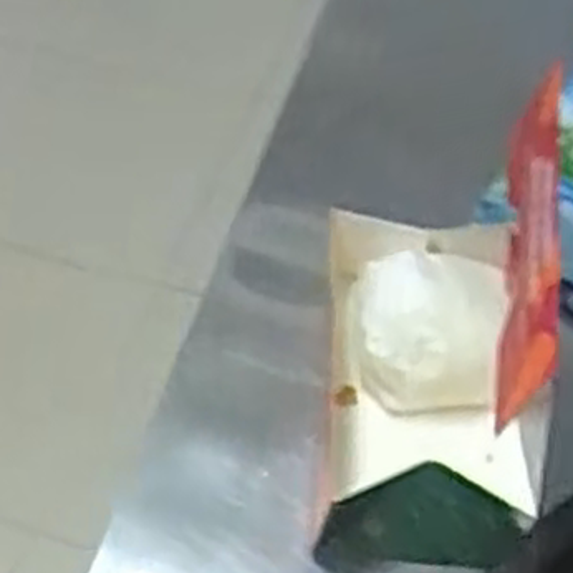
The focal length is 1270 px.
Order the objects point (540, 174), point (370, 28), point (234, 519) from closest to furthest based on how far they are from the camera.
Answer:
point (540, 174), point (234, 519), point (370, 28)

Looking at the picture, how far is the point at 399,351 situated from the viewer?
0.634m

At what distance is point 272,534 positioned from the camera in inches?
24.68

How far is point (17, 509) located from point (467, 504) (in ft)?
3.568

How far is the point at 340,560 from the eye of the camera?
605mm

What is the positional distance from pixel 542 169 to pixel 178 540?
0.811 feet

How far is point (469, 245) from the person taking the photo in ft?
2.232

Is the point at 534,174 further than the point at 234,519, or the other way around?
the point at 234,519

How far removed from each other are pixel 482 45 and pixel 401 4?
3.41 inches

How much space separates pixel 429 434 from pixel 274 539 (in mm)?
95

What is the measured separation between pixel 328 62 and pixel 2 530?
81.3 centimetres

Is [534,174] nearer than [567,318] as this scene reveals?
Yes

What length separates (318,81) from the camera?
105.2 centimetres

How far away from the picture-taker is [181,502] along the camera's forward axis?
0.633m

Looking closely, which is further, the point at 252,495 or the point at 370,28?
the point at 370,28

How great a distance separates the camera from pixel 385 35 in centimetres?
103.6

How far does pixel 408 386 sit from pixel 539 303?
13.9cm

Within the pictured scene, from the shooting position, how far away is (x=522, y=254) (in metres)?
0.537

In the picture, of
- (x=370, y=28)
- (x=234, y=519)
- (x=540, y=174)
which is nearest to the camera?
(x=540, y=174)

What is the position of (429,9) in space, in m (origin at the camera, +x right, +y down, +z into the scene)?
(0.115, -0.222, 1.028)

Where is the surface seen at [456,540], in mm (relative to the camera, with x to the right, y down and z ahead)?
(80, 119, 589)

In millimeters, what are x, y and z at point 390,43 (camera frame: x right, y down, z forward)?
(84, -197, 1041)

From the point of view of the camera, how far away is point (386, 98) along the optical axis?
1.071 m
